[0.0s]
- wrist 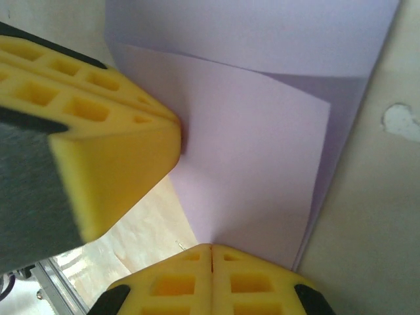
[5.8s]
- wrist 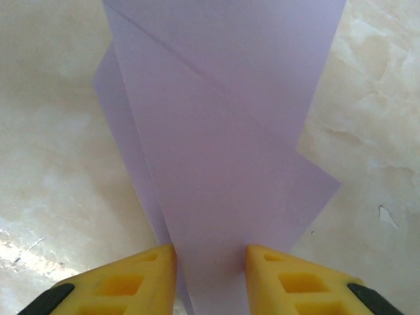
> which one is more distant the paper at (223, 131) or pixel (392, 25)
Pixel (392, 25)
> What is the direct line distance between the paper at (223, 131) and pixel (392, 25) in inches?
4.7 inches
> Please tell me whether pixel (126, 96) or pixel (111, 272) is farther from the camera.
Pixel (126, 96)
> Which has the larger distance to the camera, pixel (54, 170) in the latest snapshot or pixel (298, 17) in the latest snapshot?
Pixel (298, 17) in the latest snapshot
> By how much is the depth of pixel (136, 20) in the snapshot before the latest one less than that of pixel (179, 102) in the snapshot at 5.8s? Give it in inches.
1.0 inches
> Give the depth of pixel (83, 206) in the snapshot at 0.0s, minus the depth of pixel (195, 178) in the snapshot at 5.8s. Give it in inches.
-2.1 inches
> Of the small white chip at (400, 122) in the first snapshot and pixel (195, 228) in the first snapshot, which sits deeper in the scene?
Pixel (195, 228) in the first snapshot
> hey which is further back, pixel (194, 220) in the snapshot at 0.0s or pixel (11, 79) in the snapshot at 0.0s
Pixel (194, 220) in the snapshot at 0.0s
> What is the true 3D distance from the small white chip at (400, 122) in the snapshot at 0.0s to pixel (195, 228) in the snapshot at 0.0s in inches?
2.8 inches
